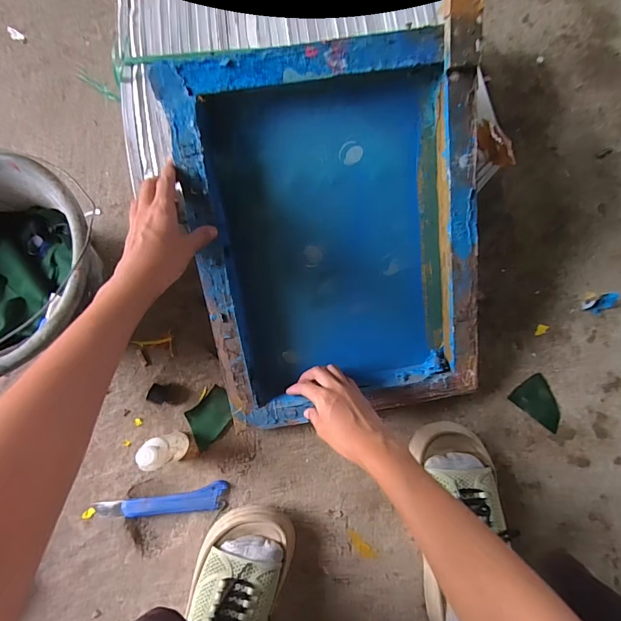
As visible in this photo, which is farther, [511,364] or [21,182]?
[511,364]

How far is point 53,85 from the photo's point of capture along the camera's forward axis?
61.6 cm

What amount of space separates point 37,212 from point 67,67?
0.29m

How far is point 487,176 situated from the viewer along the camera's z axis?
0.45m

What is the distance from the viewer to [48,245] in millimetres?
495

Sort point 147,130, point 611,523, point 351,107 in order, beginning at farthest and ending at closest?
point 611,523, point 147,130, point 351,107

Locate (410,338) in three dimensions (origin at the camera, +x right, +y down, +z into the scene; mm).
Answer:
(126, 36, 503)

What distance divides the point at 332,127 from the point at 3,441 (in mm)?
382

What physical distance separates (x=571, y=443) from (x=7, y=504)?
591 mm

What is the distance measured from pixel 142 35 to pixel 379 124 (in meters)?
0.31

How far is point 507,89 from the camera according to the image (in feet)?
2.01

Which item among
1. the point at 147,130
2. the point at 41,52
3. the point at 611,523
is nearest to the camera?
the point at 147,130

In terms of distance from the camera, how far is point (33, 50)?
63.0cm

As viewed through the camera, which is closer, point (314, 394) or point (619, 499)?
point (314, 394)

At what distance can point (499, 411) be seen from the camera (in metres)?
0.53

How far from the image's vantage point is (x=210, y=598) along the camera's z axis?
16.97 inches

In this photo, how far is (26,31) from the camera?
636mm

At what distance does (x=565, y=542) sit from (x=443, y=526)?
318 mm

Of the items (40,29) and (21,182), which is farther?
(40,29)

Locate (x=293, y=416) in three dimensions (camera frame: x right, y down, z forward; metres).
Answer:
(-0.021, 0.130, 0.494)

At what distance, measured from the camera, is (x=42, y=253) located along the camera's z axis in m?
0.49

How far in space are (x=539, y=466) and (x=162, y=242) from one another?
1.731 feet

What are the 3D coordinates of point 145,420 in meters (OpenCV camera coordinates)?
(-0.219, 0.146, 0.530)
